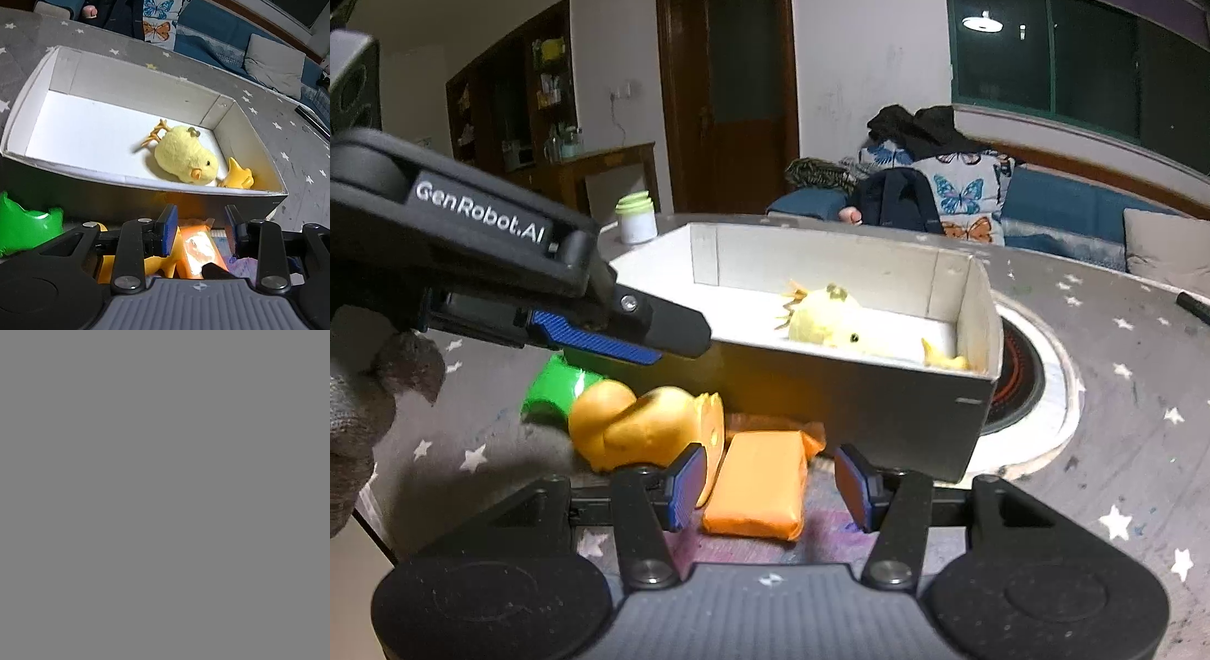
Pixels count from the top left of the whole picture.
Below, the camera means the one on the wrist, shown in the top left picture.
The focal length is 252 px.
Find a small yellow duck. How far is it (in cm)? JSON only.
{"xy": [238, 176], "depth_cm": 30.4}
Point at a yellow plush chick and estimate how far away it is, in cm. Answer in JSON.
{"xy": [184, 157], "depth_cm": 27.0}
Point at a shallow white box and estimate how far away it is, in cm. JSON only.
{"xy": [30, 101], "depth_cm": 19.8}
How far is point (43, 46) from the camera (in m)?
0.367
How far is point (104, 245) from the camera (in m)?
0.088
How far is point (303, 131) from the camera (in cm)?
66.2
